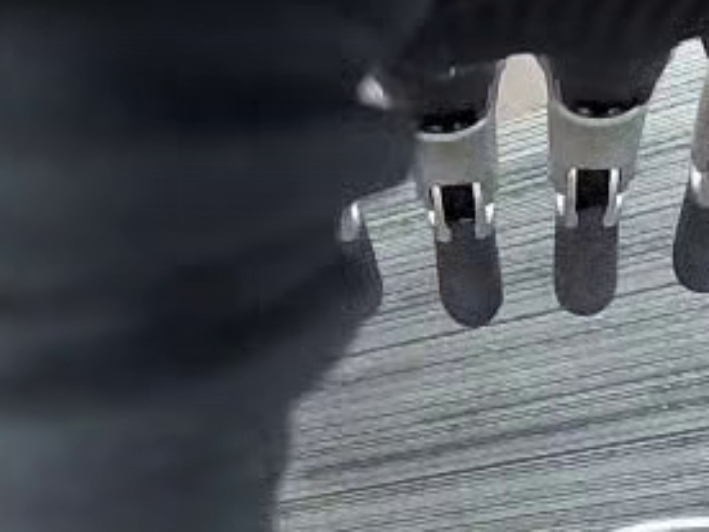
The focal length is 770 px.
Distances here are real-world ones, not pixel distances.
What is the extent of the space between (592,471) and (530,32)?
504 millimetres

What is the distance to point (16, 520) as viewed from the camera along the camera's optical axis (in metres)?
0.057

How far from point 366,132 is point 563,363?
530 millimetres

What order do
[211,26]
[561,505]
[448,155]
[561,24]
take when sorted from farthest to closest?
[561,505] → [448,155] → [561,24] → [211,26]

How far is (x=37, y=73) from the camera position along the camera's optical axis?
51 mm

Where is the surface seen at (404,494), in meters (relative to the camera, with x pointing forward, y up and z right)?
(0.595, -0.178, 0.037)

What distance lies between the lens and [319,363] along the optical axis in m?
0.067

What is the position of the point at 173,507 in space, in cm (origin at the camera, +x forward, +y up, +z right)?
(6.2, -1.9, -1.4)

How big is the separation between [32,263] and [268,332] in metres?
0.017

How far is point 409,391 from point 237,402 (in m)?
0.562

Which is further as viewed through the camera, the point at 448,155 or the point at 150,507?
the point at 448,155

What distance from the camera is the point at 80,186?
53 millimetres

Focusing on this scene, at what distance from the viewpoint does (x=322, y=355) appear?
0.067m

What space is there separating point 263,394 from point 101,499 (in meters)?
0.014

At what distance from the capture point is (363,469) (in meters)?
0.616

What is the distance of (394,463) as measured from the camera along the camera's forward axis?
60.5 centimetres

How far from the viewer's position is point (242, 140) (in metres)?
0.058

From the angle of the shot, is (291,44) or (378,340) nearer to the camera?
(291,44)

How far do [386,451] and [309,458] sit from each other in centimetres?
6.9

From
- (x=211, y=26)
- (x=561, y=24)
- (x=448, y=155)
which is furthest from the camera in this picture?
(x=448, y=155)

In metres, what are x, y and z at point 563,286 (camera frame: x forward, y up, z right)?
(0.200, -0.005, 0.054)

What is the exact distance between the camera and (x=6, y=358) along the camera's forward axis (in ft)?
0.180

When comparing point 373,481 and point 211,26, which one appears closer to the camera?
point 211,26
